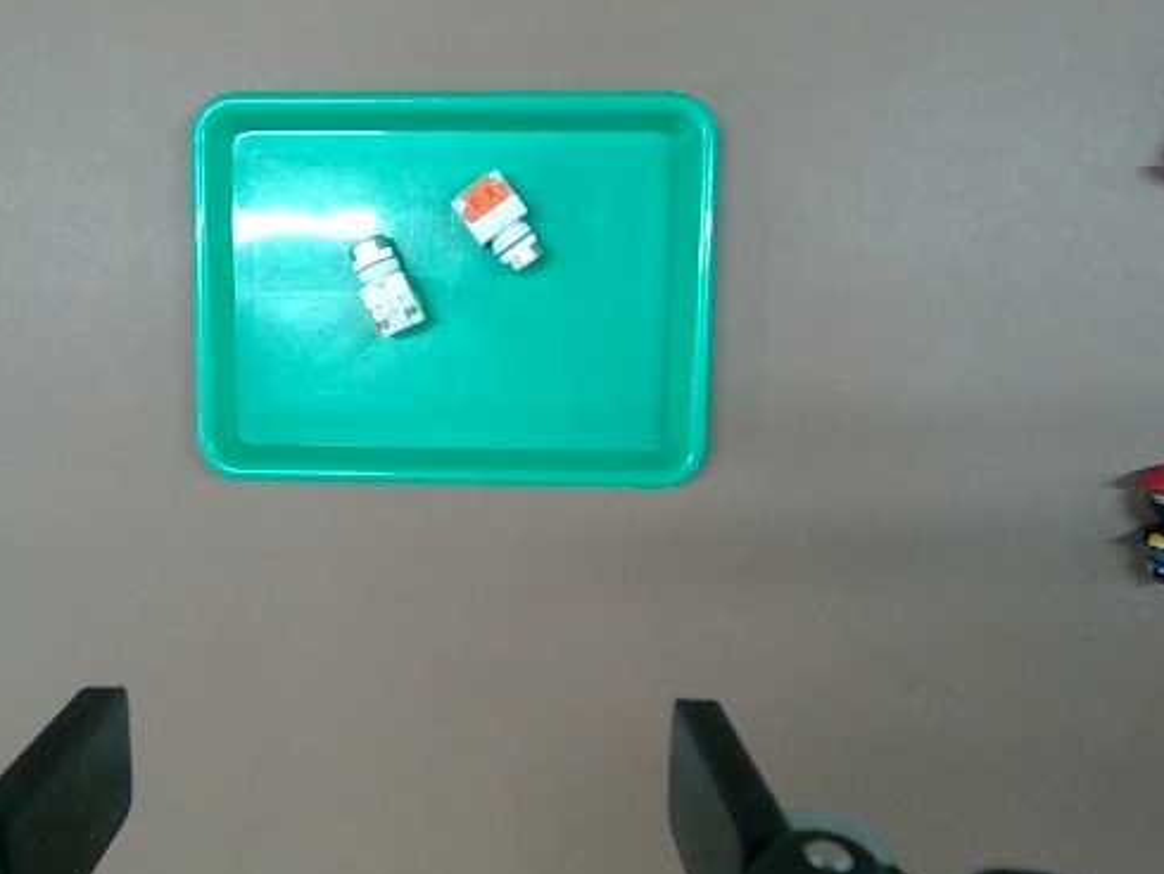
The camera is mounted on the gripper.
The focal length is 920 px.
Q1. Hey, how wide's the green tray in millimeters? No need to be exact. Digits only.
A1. 335

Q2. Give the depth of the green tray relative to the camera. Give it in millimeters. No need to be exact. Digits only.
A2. 626

